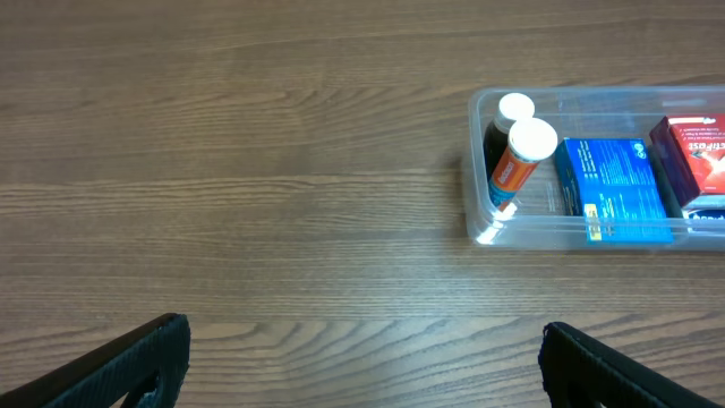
- Where's the small red box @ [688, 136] relative to the claw, left or right?
1: right
2: left
- 1
- How far is the small red box in front of your fingers, counting only the gripper's forward direction?
1: 263 millimeters
2: 380 millimeters
- 1
- How far to go forward till I'm level with the blue cardboard carton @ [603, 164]?
1: 139 millimeters
2: 282 millimeters
- 2
